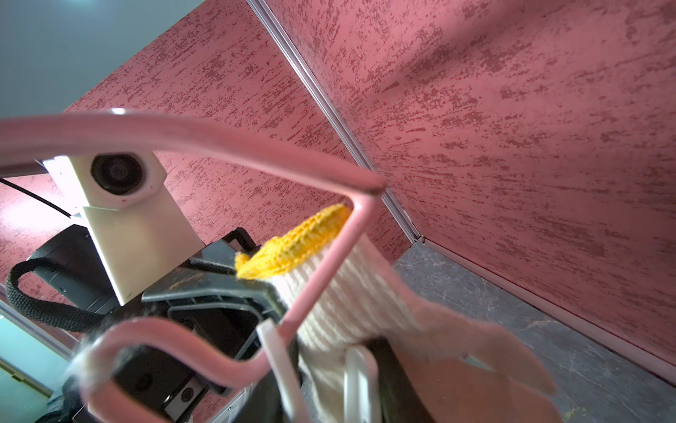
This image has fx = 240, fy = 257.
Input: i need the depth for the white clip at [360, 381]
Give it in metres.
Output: approximately 0.068 metres
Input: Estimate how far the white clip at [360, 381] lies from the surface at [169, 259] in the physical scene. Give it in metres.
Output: approximately 0.136 metres
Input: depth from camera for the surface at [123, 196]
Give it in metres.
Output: approximately 0.118 metres
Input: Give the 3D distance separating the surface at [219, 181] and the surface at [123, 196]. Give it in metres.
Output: approximately 0.668 metres
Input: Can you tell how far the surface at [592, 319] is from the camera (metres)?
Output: approximately 0.388 metres
